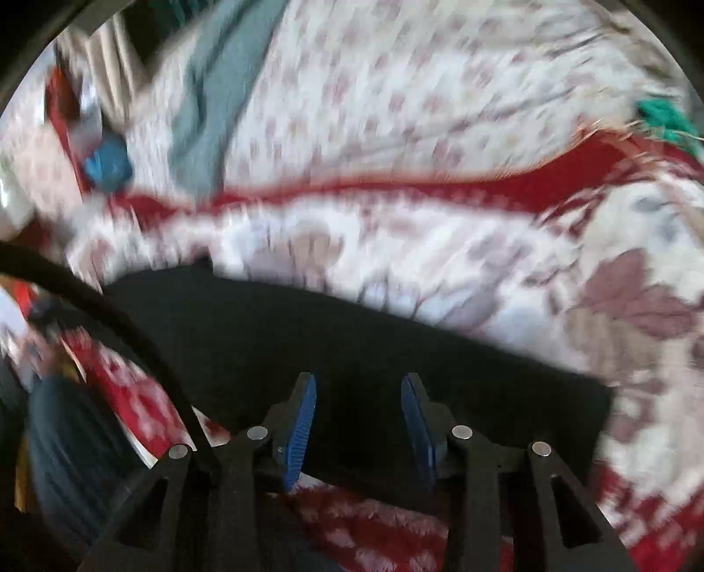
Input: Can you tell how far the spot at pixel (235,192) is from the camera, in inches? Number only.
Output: 20.5
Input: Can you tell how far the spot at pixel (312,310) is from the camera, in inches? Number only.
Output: 7.8
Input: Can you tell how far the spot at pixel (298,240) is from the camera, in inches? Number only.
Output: 11.4
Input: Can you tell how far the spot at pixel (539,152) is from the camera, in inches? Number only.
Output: 11.4
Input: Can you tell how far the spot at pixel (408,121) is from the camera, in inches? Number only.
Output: 13.7
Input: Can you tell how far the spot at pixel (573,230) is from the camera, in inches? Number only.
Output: 9.0
